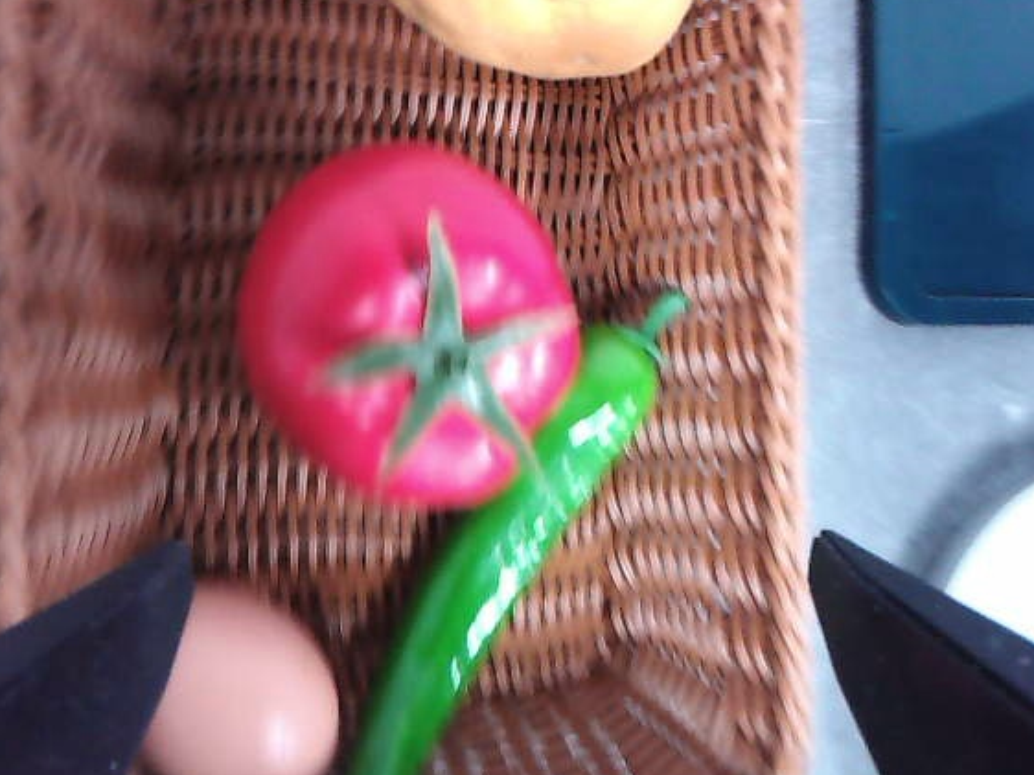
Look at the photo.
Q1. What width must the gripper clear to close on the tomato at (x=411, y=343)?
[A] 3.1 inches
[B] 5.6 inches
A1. A

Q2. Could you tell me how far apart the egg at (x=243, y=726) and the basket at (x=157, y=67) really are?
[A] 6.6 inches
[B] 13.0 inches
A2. A

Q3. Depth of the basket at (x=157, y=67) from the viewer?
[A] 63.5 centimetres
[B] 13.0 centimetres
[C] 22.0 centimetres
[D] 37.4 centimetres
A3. C

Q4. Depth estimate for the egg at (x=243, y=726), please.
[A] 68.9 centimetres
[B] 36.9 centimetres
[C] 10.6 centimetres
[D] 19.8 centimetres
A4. D

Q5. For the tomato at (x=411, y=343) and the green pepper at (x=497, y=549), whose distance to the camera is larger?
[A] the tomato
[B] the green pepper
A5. B

